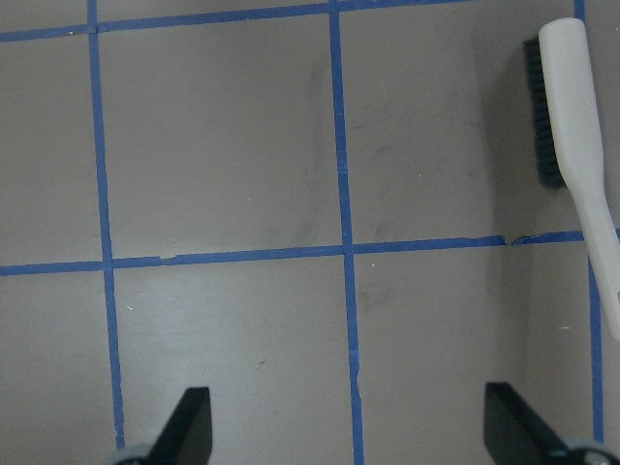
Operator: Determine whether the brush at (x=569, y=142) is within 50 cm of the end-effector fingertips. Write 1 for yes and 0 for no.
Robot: 1
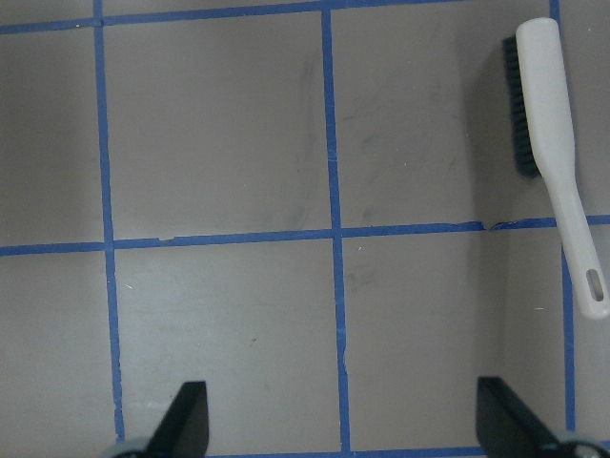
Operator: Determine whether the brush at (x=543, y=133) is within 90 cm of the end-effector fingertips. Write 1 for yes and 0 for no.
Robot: 1
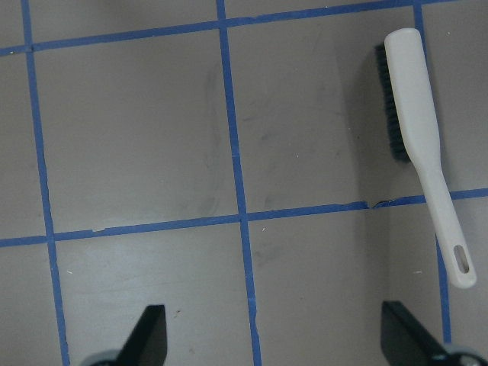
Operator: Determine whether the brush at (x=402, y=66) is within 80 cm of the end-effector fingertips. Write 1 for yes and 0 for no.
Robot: 1
